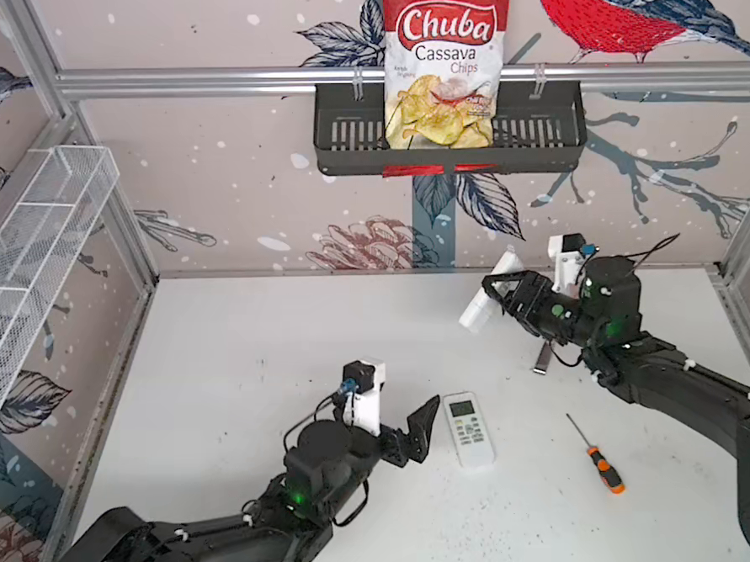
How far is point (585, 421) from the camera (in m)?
1.008
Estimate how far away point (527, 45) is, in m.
0.949
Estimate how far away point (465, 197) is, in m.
1.160
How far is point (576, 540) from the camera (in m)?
0.889
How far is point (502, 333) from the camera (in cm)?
89.3
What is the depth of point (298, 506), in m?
0.698
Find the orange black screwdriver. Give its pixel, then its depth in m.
(609, 478), 0.923 m
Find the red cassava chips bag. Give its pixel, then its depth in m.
(444, 33), 0.843 m
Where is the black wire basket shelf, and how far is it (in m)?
(541, 128), 0.965 m
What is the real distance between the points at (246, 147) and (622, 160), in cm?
67.0
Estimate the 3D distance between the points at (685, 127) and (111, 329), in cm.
110.8
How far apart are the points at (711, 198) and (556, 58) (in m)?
0.434
